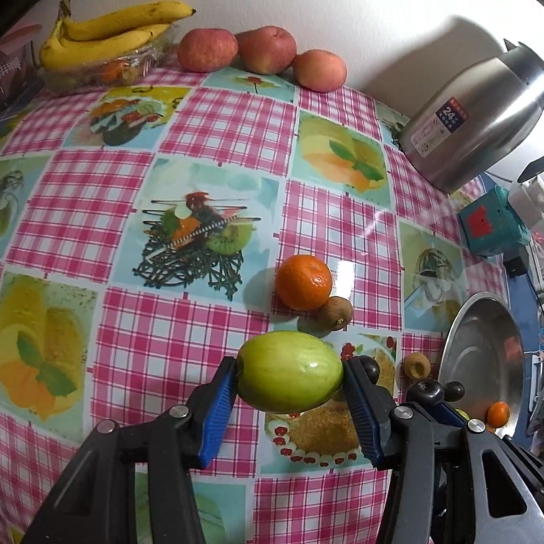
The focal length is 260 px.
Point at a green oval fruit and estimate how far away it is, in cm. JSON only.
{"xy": [290, 371], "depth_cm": 10.1}
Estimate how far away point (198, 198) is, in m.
0.186
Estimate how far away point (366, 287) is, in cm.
21.5
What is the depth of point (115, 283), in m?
0.153
